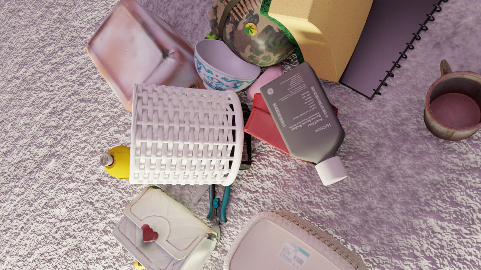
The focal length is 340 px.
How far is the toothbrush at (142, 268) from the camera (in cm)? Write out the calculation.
Edges: (134, 267), (204, 263)
Real size across the line of sight: about 15.7 cm
Size in the image = sqrt((204 - 134)^2 + (267 - 263)^2) = 70 px
Depth = focal length * real size / size in the image = 340 * 15.7 / 70 = 76.3 cm
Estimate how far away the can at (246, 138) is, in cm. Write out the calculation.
Edges: (241, 103), (241, 170)
Real size across the line of sight: about 14.1 cm
Size in the image = 170 - 103 = 67 px
Depth = focal length * real size / size in the image = 340 * 14.1 / 67 = 71.6 cm
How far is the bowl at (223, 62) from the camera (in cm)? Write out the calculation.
Edges: (195, 67), (260, 67)
Real size across the line of sight: about 13.7 cm
Size in the image = 260 - 195 = 65 px
Depth = focal length * real size / size in the image = 340 * 13.7 / 65 = 71.7 cm
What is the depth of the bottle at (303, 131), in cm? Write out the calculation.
Edges: (283, 74), (337, 181)
Real size across the line of sight: about 17.8 cm
Size in the image = sqrt((337 - 283)^2 + (181 - 74)^2) = 120 px
Depth = focal length * real size / size in the image = 340 * 17.8 / 120 = 50.4 cm
